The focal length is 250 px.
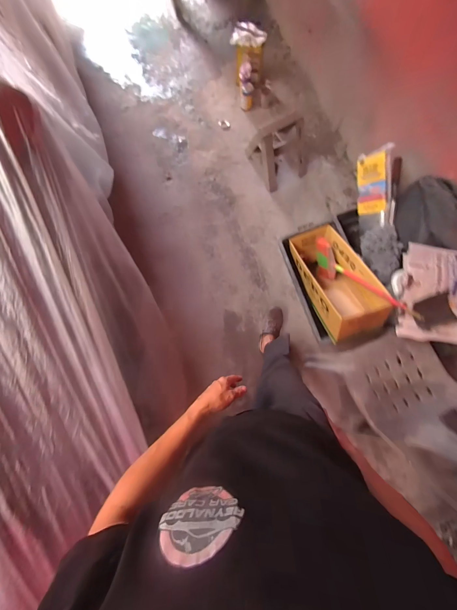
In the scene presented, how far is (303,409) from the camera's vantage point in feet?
2.034

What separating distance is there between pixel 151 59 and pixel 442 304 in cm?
222.9

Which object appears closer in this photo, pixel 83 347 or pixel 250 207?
pixel 83 347

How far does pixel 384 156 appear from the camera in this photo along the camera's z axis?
108.6cm

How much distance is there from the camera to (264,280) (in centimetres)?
145.8

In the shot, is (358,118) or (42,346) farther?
(358,118)

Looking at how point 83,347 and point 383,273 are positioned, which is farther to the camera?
point 383,273

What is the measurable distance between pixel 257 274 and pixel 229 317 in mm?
296

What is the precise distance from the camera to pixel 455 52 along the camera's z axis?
89.7 cm

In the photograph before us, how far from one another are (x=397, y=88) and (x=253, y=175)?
74.3 centimetres

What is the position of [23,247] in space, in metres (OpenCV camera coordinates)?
(-0.375, -0.104, 0.460)

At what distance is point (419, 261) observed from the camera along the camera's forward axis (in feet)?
3.167

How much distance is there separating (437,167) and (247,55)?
1178mm

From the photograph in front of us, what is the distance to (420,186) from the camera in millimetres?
1024

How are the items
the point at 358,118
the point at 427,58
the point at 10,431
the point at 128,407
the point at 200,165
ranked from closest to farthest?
1. the point at 10,431
2. the point at 128,407
3. the point at 427,58
4. the point at 358,118
5. the point at 200,165

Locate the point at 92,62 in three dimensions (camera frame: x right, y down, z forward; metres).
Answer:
(-0.885, -1.571, 1.637)

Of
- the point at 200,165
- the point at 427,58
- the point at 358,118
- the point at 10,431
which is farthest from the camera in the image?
the point at 200,165

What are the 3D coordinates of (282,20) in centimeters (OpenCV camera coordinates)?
(33.4, -175.0, 155.1)

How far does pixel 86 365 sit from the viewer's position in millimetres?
533

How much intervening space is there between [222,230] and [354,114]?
93.3cm

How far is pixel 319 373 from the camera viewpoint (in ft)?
4.388

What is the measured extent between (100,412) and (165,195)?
4.391 ft

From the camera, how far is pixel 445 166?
3.355ft
